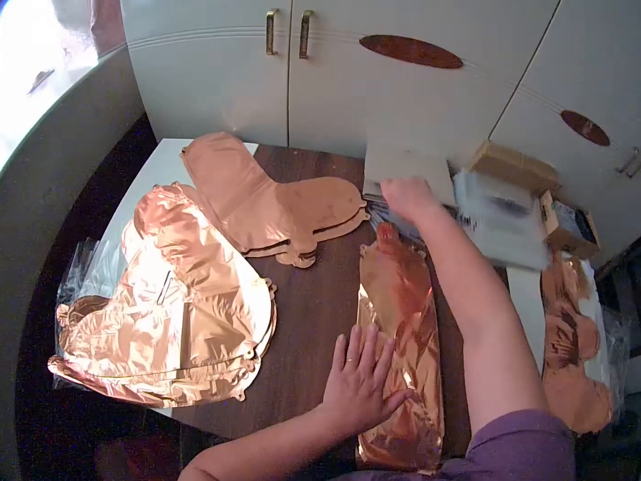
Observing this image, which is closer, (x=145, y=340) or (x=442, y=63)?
(x=145, y=340)

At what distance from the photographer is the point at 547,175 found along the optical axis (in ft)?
1.595

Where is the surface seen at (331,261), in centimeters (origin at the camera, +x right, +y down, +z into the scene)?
(1.7, 3.4, 45.8)

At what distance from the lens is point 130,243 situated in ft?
1.467

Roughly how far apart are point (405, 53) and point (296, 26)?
0.203 m

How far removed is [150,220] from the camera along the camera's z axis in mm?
474

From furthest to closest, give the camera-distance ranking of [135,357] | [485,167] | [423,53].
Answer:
[485,167], [423,53], [135,357]

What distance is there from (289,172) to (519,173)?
0.509 m

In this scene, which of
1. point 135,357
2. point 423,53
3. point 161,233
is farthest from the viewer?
point 161,233

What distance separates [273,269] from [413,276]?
0.760ft

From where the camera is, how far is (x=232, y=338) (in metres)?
0.381

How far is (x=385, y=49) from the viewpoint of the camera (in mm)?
402

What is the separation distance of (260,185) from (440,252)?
35.8 centimetres

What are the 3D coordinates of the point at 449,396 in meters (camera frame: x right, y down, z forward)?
(0.197, 0.250, 0.357)

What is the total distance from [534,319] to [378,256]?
34.8 cm

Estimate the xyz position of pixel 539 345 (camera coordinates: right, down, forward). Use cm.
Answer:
(41.1, 20.5, 38.3)

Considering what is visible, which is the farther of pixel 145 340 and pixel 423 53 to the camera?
pixel 423 53

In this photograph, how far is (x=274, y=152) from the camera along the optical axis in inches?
23.44

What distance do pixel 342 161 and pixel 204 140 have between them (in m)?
0.334

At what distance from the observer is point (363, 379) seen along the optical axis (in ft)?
1.121

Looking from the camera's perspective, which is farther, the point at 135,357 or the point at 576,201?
the point at 576,201

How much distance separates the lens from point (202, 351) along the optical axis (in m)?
0.364

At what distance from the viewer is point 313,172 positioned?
1.845 ft
